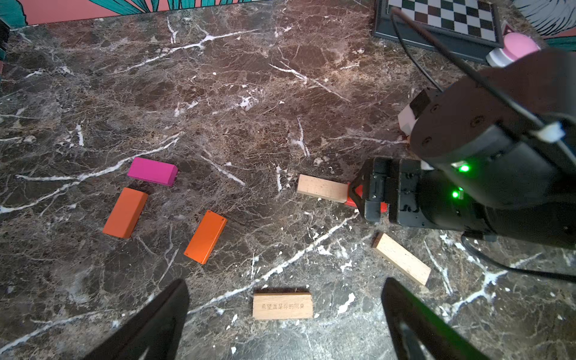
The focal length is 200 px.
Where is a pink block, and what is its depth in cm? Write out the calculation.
Position in the image: (148, 170)
Edges: (131, 166), (175, 176)
Apparent span = sqrt((175 - 131)^2 + (176 - 166)^2) = 45 px
Actual span ≈ 6.4 cm
Distance from the camera = focal length * actual span / apparent span = 200 * 6.4 / 45 = 28.4 cm
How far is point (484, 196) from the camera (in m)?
0.12
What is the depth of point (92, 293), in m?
0.25
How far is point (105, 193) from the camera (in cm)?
29.3
